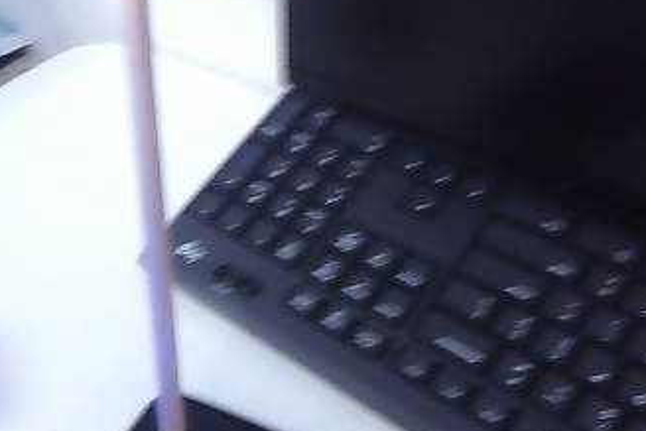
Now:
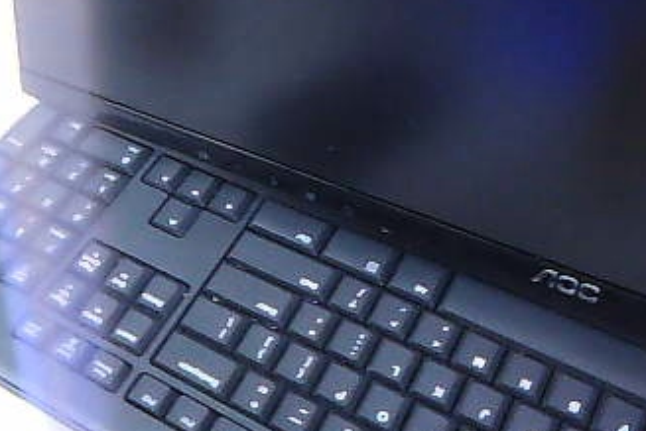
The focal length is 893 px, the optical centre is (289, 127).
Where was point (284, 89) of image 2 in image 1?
[542, 87]
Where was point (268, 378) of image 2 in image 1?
[524, 358]
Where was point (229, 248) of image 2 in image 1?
[477, 233]
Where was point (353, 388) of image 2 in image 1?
[610, 371]
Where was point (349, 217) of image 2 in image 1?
[594, 206]
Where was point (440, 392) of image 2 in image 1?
out of view
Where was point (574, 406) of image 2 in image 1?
out of view
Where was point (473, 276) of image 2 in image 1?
out of view
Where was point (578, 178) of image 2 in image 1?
out of view
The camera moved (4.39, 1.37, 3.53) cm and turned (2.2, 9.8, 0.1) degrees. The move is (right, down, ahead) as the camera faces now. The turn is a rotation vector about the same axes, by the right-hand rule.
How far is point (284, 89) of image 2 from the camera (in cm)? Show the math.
In image 1: (542, 87)
Lens distortion: small
Without the rotation = (542, 87) rotated by (-2.2, -9.8, -0.1) degrees = (383, 122)
Parallax in x = 383 − 284 = 99 px
Pixels from centre = 383 − 289 = 94 px
Depth = (focal length × move right − pixels from centre × move ahead) / parallax = (893 × 4.39 − 94 × 3.53) / 99 = (3920.27 − 331.82) / 99 = 3588.45 / 99 = 36.2 cm
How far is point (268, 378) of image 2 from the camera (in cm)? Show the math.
In image 1: (524, 358)
Lens distortion: small
Without the rotation = (524, 358) rotated by (-2.2, -9.8, -0.1) degrees = (368, 387)
Parallax in x = 368 − 268 = 100 px
Pixels from centre = 368 − 289 = 79 px
Depth = (focal length × move right − pixels from centre × move ahead) / parallax = (893 × 4.39 − 79 × 3.53) / 100 = (3920.27 − 278.87) / 100 = 3641.4 / 100 = 36.4 cm
